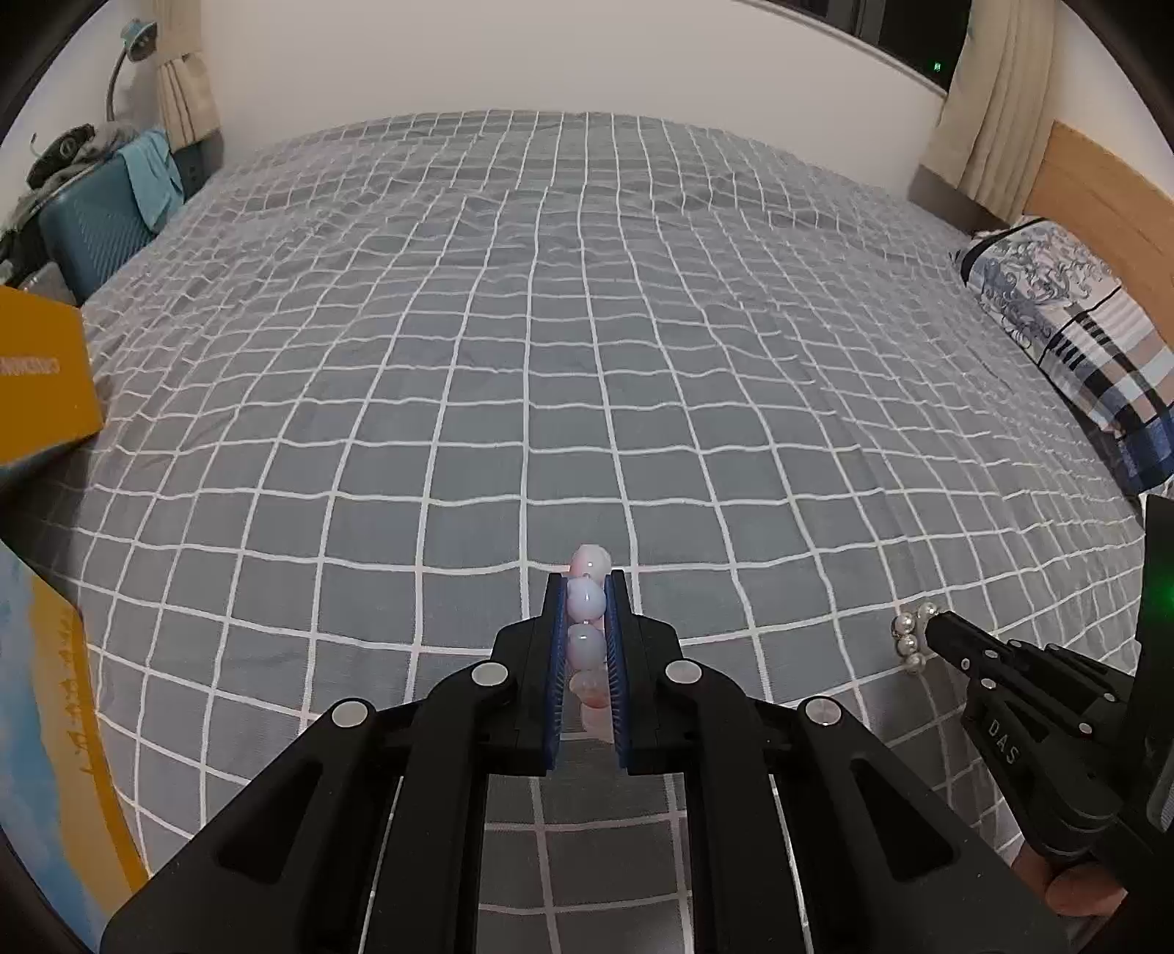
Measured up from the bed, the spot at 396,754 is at 98 millimetres.
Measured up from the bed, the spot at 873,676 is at 0 millimetres.
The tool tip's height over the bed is 53 millimetres.
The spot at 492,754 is 100 millimetres above the bed.
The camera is 175 millimetres above the bed.
